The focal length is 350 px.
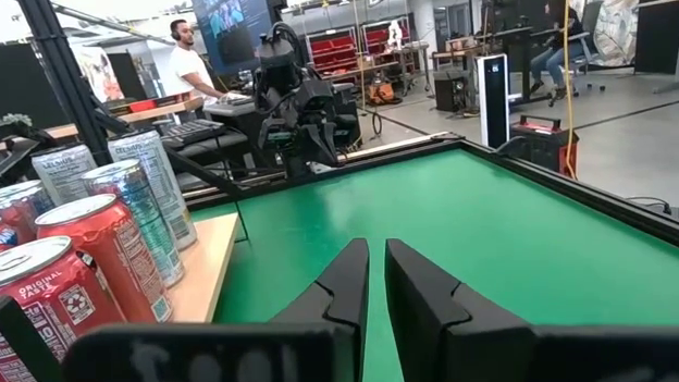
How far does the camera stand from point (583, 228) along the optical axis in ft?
1.325

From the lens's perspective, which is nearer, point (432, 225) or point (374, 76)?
point (432, 225)

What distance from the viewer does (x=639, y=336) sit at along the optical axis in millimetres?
34

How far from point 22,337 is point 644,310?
16.27 inches

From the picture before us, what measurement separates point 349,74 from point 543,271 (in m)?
3.840

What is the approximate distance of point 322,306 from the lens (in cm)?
6.4

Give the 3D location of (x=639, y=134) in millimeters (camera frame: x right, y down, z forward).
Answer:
(2216, -419, 2578)

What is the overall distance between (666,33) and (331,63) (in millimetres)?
3347

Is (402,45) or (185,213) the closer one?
(185,213)

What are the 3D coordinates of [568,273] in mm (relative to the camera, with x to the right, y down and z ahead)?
(220, 79, 335)

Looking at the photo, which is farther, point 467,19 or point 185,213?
point 467,19

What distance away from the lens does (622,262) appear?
0.336m

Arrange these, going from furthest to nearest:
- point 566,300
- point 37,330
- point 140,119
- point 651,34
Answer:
point 651,34, point 140,119, point 566,300, point 37,330

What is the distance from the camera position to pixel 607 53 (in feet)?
12.637

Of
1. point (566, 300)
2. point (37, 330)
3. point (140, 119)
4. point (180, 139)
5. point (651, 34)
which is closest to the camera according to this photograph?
point (37, 330)

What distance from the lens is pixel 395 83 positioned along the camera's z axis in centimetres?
431.9

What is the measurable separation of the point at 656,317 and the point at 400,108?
414.7cm

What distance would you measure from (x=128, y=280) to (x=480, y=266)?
13.07 inches

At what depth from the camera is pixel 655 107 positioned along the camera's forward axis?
3052mm

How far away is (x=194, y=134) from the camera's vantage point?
3.380 ft

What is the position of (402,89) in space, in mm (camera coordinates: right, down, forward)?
(764, -1236, 4319)

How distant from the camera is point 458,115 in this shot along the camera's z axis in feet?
11.132

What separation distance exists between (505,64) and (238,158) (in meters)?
1.259
